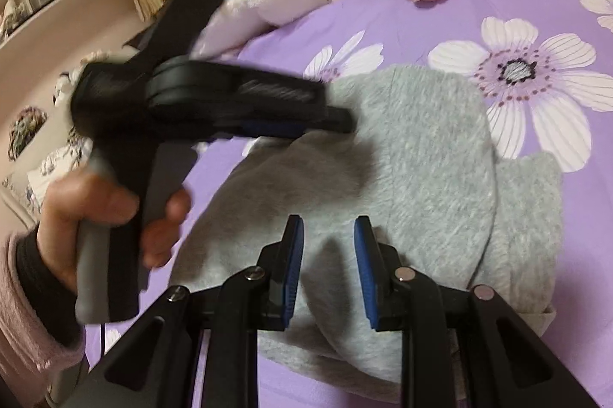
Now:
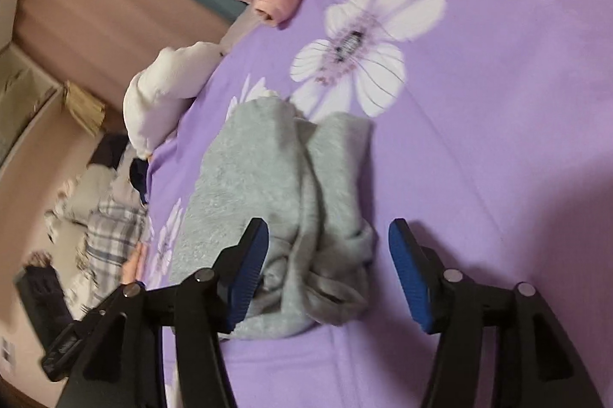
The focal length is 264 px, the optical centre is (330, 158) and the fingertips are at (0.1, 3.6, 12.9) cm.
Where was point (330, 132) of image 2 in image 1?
[542, 170]
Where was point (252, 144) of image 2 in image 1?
[433, 127]
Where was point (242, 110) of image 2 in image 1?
[418, 78]
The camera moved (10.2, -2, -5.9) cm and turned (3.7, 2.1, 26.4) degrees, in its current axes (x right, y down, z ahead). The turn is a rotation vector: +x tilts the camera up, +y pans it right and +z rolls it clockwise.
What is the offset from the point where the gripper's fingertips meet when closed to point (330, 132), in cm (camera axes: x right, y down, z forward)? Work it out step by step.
In image 1: (542, 170)
Lens distortion: too large to triangulate
Estimated depth ≈ 17.2 cm
Right of the camera = (x − centre x) × depth / focal length = (330 − 330) × 17.2 / 264 = 0.0 cm
Down from the camera = (y − centre y) × depth / focal length = (132 − 158) × 17.2 / 264 = -1.7 cm
Offset = (right, down, depth) − fingertips = (0.0, -1.7, 17.2) − (0.1, 3.6, 12.9) = (-0.1, -5.3, 4.3) cm
Between the fingers? no
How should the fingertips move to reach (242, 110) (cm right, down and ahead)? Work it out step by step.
In image 1: (418, 78)
Lens distortion: small
With the camera's turn undone = (418, 78) rotated by (-3.7, -2.1, -26.4) degrees = (367, 69)
Shift in x = 367 − 242 = 125 px
Pixels from centre = 367 − 330 = 37 px
Depth = (focal length × move right − pixels from centre × move ahead) / shift = (264 × 10.2 − 37 × (-5.9)) / 125 = (2692.8 − (-218.3)) / 125 = 2911.1 / 125 = 23.3 cm
Right of the camera ≈ -8.2 cm
Down from the camera ≈ -4.5 cm
Offset = (right, down, depth) − fingertips = (-8.2, -4.5, 23.3) − (0.1, 3.6, 12.9) = (-8.3, -8.1, 10.4) cm
Between the fingers? no
